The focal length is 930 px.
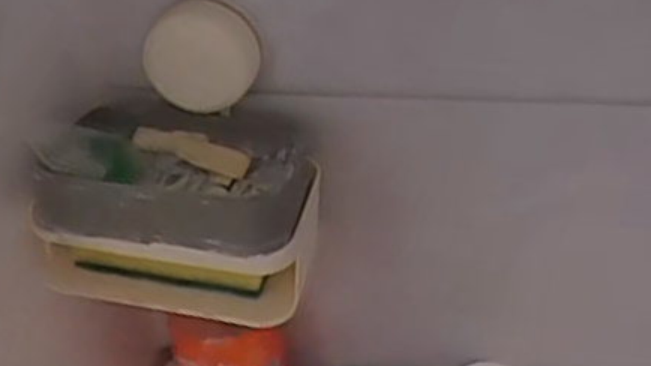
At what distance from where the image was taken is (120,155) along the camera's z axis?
1.564ft

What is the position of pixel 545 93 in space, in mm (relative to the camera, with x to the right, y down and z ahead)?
(108, -44, 450)

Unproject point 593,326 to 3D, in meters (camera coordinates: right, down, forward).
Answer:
(0.157, 0.084, 0.540)

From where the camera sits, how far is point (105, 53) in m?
0.495

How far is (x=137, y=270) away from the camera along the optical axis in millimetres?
477

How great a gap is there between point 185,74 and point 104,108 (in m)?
0.055

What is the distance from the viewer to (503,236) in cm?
52.3

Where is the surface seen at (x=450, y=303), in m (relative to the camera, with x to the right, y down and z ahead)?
(0.075, 0.073, 0.557)

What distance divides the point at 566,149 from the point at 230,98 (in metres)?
0.176

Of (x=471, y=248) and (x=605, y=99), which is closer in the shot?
(x=605, y=99)

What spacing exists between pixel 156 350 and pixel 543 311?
9.84 inches

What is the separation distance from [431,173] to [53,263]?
0.665 ft

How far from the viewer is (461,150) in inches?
19.19

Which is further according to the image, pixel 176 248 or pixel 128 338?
pixel 128 338

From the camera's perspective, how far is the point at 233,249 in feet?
1.401

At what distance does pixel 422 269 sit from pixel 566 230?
89 millimetres

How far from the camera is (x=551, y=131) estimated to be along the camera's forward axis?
0.463 meters

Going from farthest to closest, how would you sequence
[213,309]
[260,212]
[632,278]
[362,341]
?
[362,341], [632,278], [213,309], [260,212]

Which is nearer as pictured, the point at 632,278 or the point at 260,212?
the point at 260,212

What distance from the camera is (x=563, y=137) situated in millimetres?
464

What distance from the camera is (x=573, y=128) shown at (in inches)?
18.03

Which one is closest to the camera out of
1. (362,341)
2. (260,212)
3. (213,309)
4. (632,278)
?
(260,212)

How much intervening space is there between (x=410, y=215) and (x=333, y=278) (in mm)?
70
